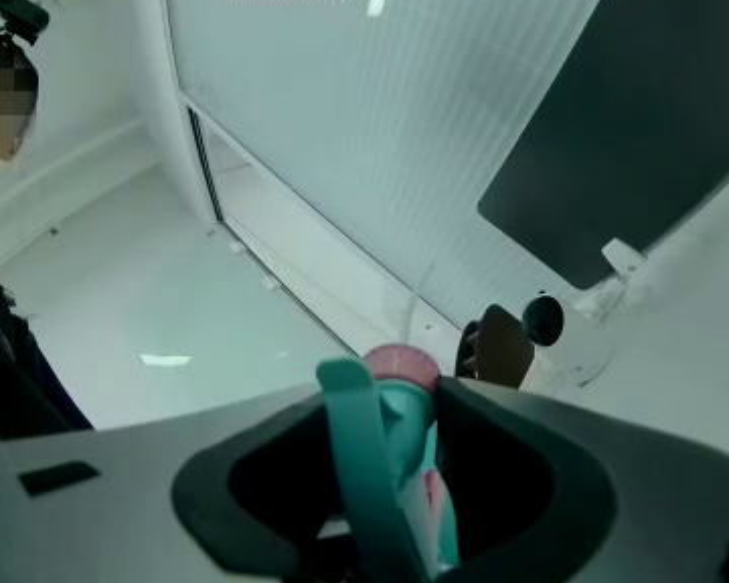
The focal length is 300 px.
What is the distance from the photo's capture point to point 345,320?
6.600 ft

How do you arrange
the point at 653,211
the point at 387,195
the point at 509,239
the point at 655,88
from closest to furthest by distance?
the point at 655,88 → the point at 653,211 → the point at 509,239 → the point at 387,195

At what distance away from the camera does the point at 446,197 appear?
0.578 meters

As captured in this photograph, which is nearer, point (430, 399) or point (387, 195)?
point (430, 399)

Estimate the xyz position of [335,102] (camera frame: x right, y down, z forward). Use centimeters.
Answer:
(-7.3, -42.2, 60.3)

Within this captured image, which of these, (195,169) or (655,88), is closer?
(655,88)

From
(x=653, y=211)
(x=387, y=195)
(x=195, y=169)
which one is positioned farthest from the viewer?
(x=195, y=169)

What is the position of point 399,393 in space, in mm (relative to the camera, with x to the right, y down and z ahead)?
(12, 36, 108)

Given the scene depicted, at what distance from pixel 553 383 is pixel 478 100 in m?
0.449

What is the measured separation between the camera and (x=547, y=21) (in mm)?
256

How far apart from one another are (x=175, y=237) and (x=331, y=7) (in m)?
2.036

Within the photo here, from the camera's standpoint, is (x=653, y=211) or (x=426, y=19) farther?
(x=426, y=19)

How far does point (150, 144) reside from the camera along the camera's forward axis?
6.528ft

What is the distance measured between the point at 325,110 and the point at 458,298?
1.878ft

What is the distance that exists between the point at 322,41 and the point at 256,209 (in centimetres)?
173.9

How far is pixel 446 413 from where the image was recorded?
0.104m

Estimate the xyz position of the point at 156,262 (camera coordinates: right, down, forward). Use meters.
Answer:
(-1.448, -0.156, 1.938)

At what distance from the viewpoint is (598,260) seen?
38.9cm

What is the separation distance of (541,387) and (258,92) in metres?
1.001

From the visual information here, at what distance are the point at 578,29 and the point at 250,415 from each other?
1.604 feet

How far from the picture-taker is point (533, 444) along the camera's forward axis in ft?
0.219

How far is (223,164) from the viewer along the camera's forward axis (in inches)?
69.08

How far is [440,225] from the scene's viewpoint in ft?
2.102
